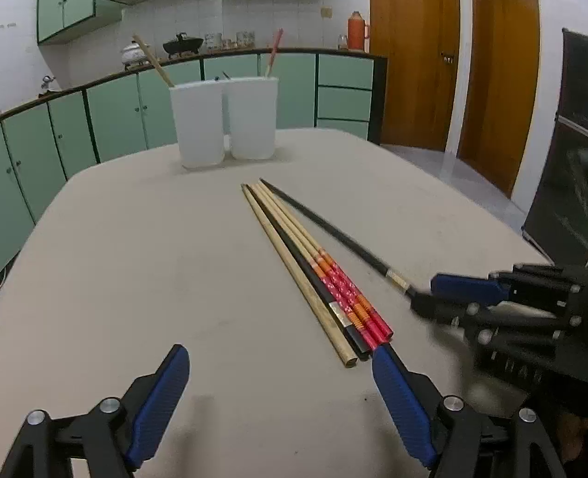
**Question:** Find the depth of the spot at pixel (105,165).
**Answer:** Roughly 435 mm.

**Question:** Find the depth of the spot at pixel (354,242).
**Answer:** Roughly 235 mm.

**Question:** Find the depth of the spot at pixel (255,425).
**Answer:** Roughly 112 mm.

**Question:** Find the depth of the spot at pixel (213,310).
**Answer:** Roughly 171 mm.

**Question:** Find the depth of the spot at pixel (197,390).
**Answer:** Roughly 125 mm.

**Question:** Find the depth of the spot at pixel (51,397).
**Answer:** Roughly 102 mm.

